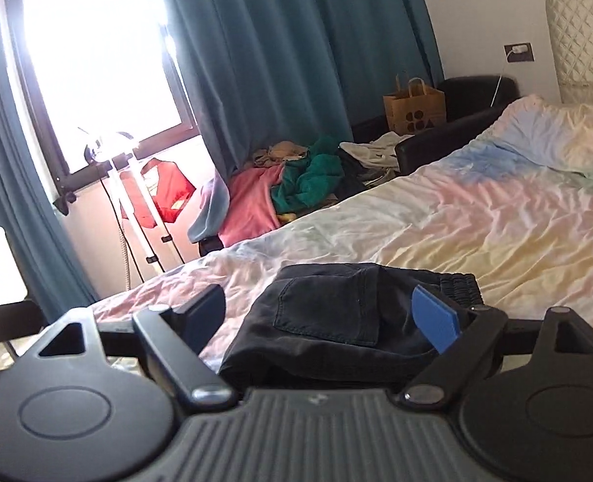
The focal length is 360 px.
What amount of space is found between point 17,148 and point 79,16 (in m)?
0.83

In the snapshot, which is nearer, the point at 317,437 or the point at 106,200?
the point at 317,437

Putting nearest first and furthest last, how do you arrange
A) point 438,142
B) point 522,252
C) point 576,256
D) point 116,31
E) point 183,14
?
point 576,256, point 522,252, point 438,142, point 183,14, point 116,31

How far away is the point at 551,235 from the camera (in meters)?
0.54

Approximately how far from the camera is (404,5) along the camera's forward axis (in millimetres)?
1671

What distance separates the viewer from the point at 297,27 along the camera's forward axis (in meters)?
1.61

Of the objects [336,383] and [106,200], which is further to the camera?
[106,200]

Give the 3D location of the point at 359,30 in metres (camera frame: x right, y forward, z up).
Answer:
(0.325, 1.681, 1.115)

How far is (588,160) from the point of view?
0.64 meters

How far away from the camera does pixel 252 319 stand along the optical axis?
495mm

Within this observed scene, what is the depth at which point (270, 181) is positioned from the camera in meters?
1.57

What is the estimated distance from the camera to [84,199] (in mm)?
1758

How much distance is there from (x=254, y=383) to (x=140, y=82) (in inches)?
74.26

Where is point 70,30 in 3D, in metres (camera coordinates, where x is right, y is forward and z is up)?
(-1.337, 1.538, 1.157)

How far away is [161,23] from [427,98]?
147.9cm

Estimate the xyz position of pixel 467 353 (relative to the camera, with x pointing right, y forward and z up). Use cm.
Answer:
(3.7, 7.1, -2.5)

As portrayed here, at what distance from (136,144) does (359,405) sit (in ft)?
5.42

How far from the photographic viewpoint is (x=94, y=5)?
1522 millimetres

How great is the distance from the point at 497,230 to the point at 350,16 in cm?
154.7

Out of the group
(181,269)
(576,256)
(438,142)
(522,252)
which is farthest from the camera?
(438,142)

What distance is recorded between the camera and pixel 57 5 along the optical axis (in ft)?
4.77

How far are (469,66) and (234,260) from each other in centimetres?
161.9

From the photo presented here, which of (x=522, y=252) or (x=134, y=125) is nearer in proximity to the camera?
(x=522, y=252)
